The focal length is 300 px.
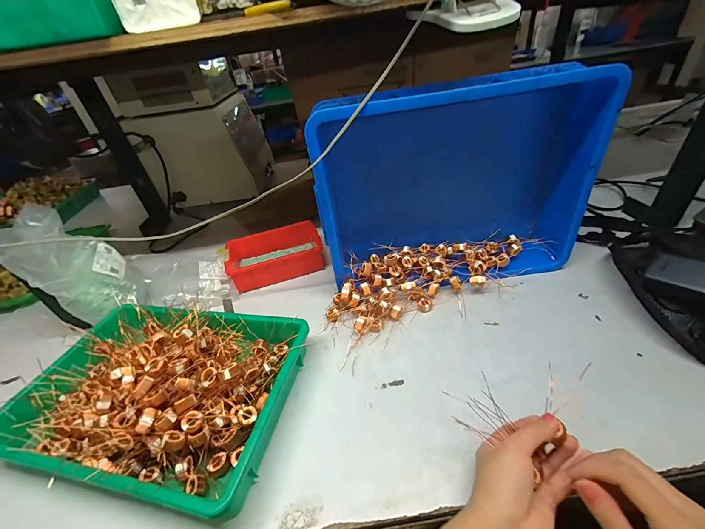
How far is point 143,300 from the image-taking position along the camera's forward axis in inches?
22.75

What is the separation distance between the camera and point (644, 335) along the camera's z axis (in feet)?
1.380

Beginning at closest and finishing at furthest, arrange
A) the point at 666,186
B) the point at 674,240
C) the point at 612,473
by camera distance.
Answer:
the point at 612,473, the point at 674,240, the point at 666,186

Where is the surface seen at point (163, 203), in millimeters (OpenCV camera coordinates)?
(-579, -187, 924)

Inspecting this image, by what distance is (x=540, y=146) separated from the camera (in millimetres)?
509

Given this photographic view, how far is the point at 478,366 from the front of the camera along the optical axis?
43.4cm

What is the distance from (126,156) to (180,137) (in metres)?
0.156

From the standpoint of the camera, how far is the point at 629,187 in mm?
760

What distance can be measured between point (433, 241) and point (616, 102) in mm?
323

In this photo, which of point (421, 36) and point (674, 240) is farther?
point (421, 36)

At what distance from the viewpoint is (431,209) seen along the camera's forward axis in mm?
577

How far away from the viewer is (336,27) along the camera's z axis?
0.752 metres

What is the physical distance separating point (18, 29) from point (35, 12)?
0.031 meters

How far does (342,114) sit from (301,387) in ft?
1.240

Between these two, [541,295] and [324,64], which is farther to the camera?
[324,64]

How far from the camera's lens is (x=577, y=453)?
287mm

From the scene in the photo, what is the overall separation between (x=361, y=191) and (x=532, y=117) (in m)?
0.301

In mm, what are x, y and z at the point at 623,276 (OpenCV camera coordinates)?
(441, 19, 492)

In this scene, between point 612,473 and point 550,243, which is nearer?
point 612,473

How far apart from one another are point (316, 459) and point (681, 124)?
1.376 metres

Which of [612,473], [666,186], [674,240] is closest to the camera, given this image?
[612,473]

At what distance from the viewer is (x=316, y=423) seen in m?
0.391

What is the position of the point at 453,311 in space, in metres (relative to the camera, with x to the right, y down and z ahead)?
(0.173, 0.081, 0.515)
